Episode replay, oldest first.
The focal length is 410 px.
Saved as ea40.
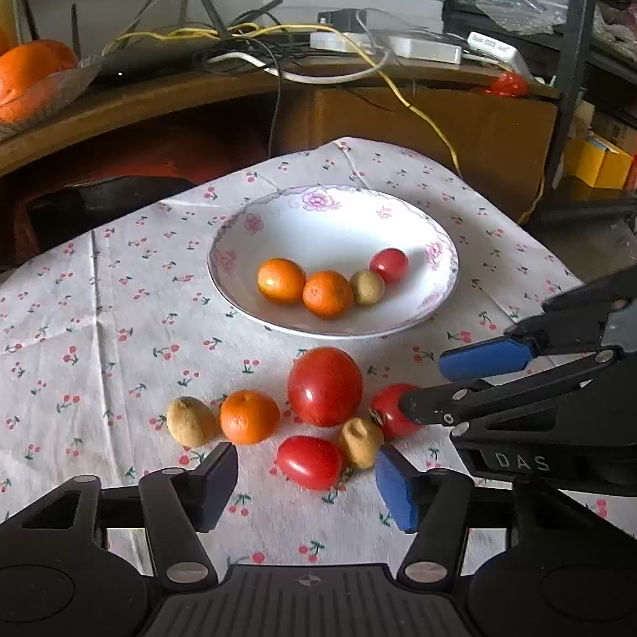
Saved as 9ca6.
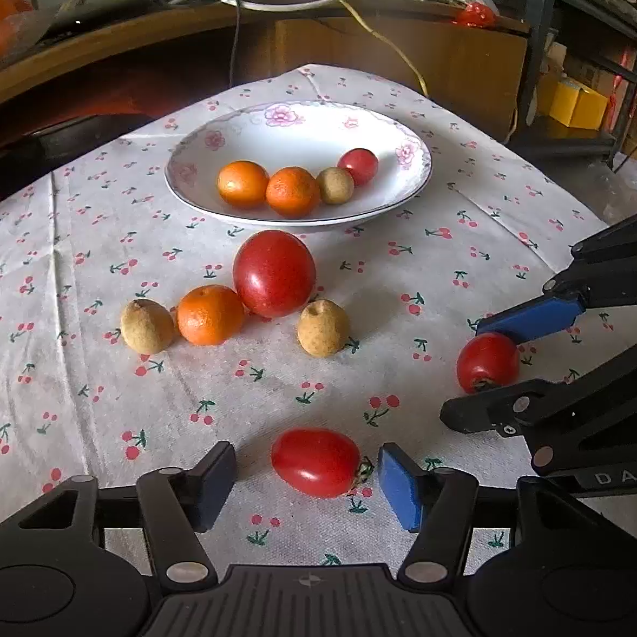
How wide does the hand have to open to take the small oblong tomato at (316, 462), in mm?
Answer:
33
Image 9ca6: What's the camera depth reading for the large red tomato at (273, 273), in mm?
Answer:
181
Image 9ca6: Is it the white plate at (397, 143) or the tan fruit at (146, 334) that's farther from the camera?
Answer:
white plate
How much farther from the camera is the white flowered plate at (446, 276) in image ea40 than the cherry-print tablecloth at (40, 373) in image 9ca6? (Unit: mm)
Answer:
82
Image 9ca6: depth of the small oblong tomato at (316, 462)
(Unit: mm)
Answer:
137
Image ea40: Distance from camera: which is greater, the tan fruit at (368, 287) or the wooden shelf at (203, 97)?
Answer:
wooden shelf
